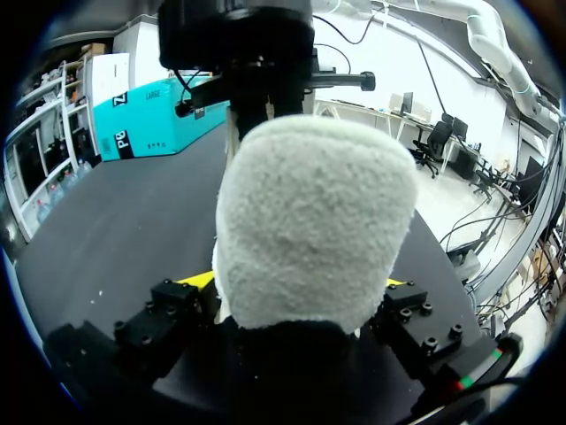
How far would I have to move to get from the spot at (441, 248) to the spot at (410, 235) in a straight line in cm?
5.0
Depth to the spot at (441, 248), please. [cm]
16.3
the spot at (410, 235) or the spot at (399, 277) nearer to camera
spot at (399, 277)
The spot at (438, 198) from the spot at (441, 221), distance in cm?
57.6
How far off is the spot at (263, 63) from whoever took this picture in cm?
8.6
